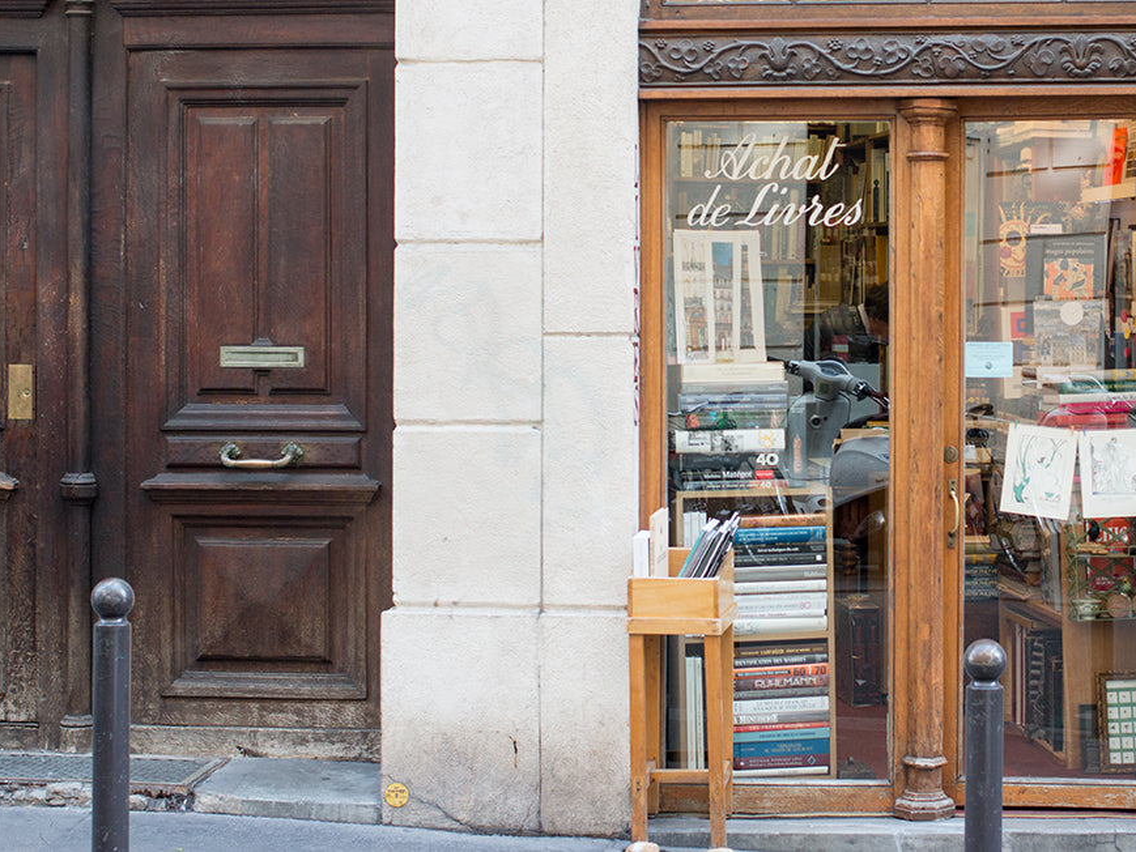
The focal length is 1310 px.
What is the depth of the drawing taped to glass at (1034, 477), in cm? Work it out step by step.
Endpoints: (1044, 426), (1033, 516)
Physical size ≈ 34.7 cm
Apparent size = sqrt((1044 - 1033)^2 + (516 - 426)^2) = 91 px
Distance = focal length * physical size / apparent size = 1310 * 34.7 / 91 = 499.5 cm
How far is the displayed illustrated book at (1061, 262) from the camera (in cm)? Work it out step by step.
Endpoints: (1025, 266), (1105, 266)
Physical size ≈ 30.5 cm
Apparent size = 1105 - 1025 = 80 px
Distance = focal length * physical size / apparent size = 1310 * 30.5 / 80 = 499.4 cm
